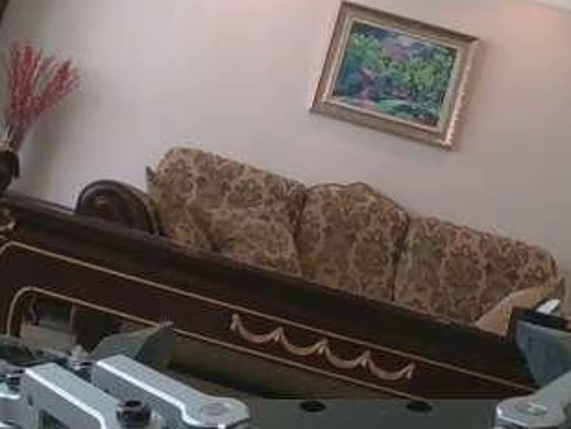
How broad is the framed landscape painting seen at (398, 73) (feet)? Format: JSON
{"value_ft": 2.5}
